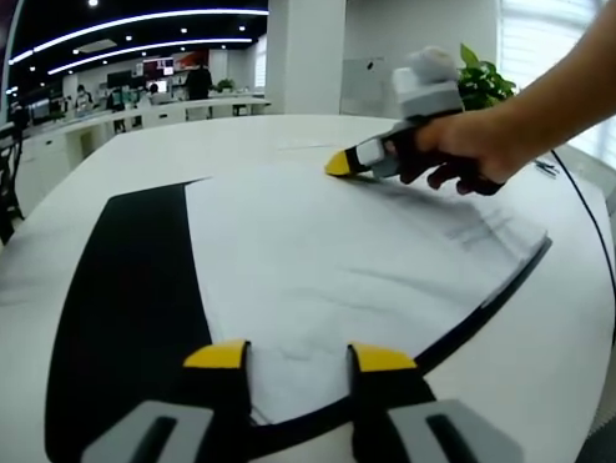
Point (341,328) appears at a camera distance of 13.3 centimeters.
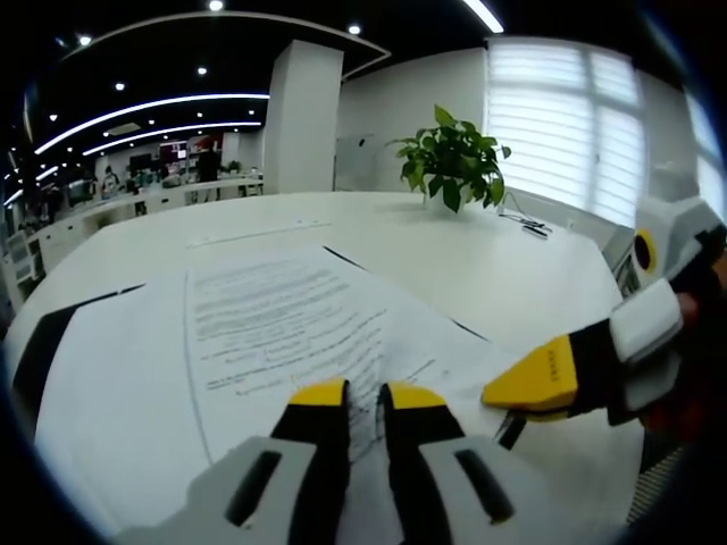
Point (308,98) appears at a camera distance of 219.4 centimeters.
